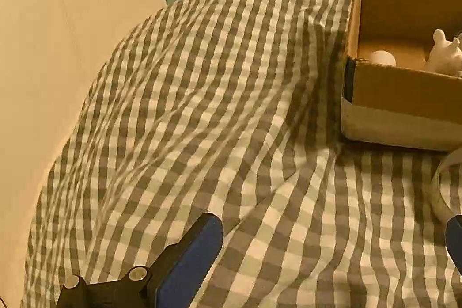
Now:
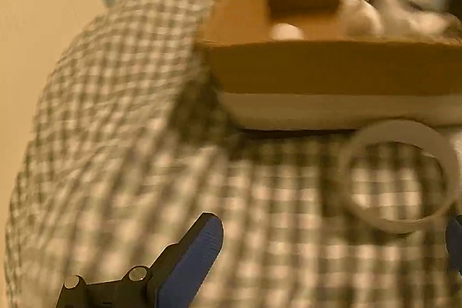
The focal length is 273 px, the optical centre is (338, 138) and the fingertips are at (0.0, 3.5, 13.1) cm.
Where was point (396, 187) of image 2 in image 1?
out of view
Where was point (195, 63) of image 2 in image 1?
[297, 70]
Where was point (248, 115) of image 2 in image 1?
[365, 127]
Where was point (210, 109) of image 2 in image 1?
[315, 116]
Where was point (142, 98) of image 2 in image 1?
[239, 93]
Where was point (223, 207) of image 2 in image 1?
[344, 204]
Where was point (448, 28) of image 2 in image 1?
out of view
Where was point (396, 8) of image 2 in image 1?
out of view
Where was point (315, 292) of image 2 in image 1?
[413, 281]
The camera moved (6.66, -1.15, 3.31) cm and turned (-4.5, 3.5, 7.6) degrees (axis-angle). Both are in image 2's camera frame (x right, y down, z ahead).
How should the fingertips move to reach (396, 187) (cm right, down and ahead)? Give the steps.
In image 1: out of view, so can't triangulate
Depth by eye: about 19.0 cm
Right of the camera: about 4.2 cm
Down from the camera: about 3.5 cm
Offset = (right, down, depth) - fingertips = (4.2, 3.5, 19.0) - (0.0, 3.5, 13.1) = (4.2, 0.0, 5.9) cm
Between the fingers? no
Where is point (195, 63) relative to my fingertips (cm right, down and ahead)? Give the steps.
In image 1: (297, 70)
Lens distortion: too large to triangulate
Depth by eye: about 22.1 cm
Right of the camera: about -13.3 cm
Down from the camera: about -6.9 cm
Offset = (right, down, depth) - fingertips = (-13.3, -6.9, 22.1) - (0.0, 3.5, 13.1) = (-13.3, -10.4, 9.0) cm
Between the fingers? no
